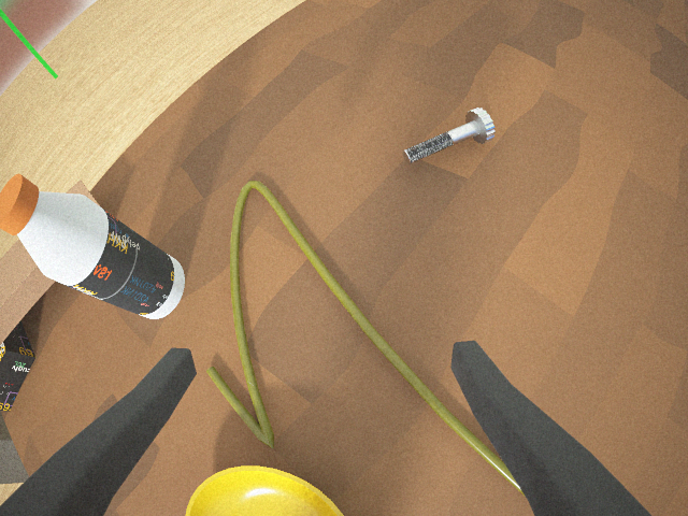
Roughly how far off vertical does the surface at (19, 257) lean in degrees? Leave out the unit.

77

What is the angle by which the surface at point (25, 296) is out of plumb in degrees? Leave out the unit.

0

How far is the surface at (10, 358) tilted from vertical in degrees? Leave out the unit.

0

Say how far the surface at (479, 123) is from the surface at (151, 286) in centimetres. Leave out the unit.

26.8

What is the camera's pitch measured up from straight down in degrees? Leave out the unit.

23

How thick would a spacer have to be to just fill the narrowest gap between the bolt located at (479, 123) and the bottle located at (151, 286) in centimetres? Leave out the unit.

19.3

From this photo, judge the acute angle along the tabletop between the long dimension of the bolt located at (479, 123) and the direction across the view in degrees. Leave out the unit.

25

